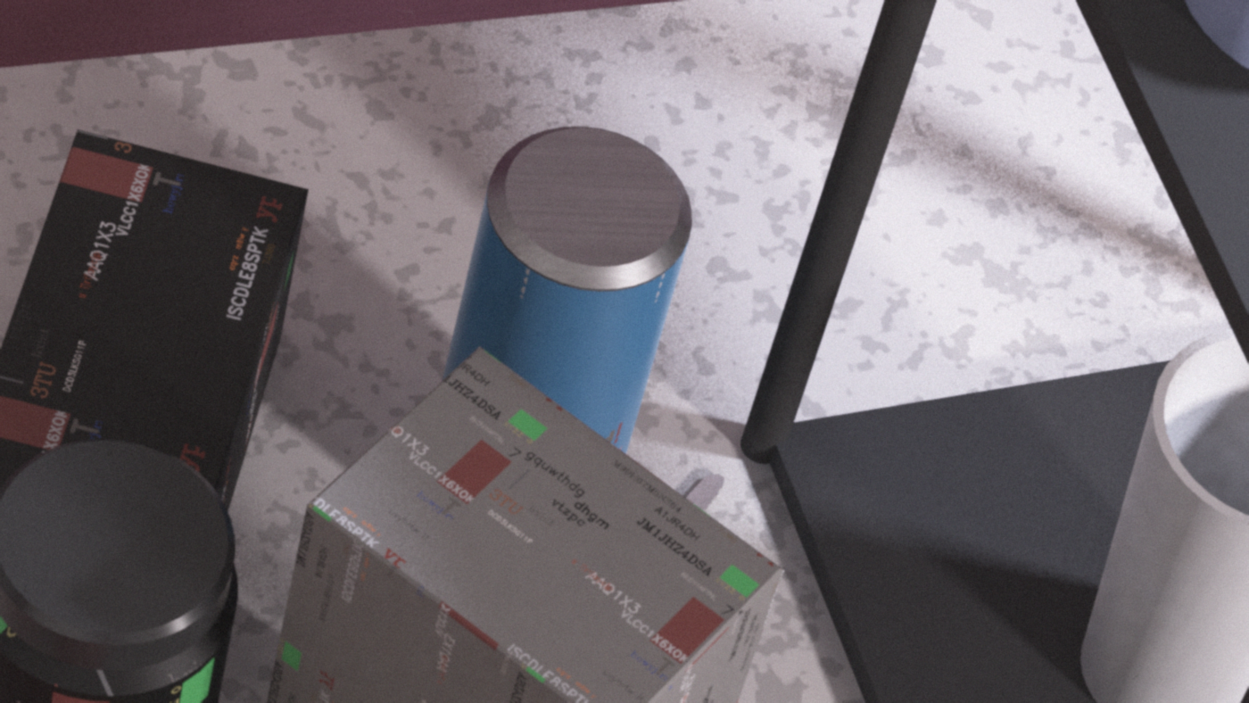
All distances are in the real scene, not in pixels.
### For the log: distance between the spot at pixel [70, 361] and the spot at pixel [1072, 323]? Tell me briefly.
roughly 0.32 metres

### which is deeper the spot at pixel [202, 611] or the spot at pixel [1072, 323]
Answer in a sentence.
The spot at pixel [1072, 323] lies farther out.

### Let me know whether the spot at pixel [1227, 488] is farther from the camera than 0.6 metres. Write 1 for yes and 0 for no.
1

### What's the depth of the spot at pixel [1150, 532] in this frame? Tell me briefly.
Roughly 1.21 metres from the viewpoint.

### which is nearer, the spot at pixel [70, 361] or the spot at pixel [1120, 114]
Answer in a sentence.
The spot at pixel [70, 361] is closer.

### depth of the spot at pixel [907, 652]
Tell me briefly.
Close to 1.27 metres.

